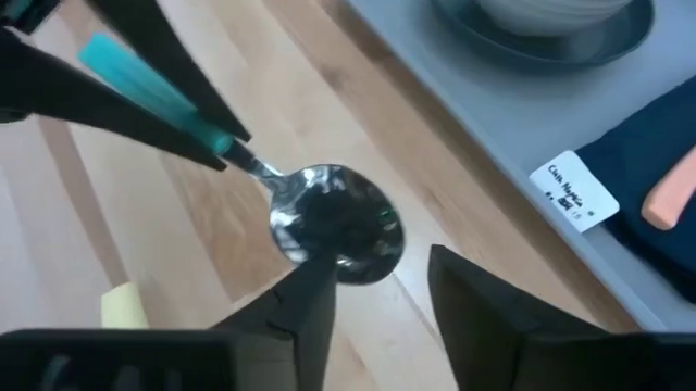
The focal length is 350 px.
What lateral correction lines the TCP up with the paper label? right 14.3 centimeters
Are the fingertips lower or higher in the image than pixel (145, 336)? higher
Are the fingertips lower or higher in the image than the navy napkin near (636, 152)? lower
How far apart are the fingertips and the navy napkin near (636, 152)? 24.6 centimeters
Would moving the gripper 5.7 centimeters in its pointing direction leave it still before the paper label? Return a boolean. true
